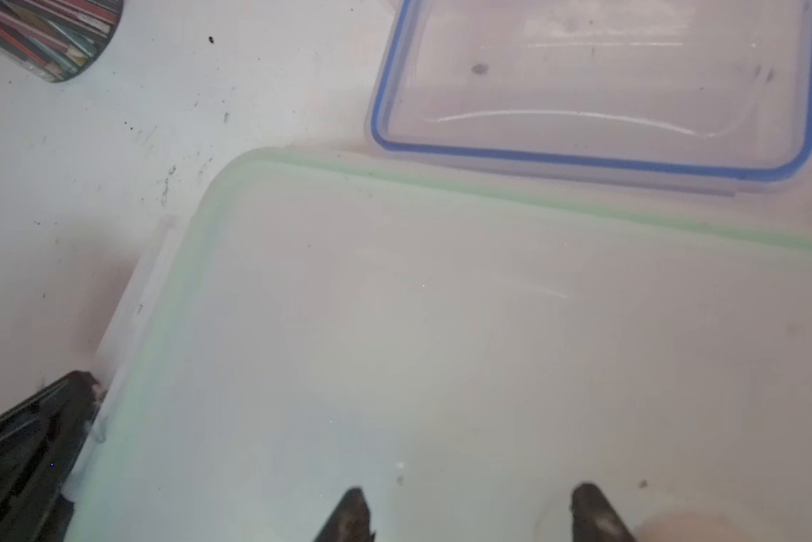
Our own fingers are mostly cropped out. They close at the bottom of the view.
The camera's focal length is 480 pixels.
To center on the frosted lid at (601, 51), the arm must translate right.
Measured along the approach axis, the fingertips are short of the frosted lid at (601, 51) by 154 millimetres.
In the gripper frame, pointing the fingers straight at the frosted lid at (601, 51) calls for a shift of 55 millimetres to the right and 65 millimetres up.
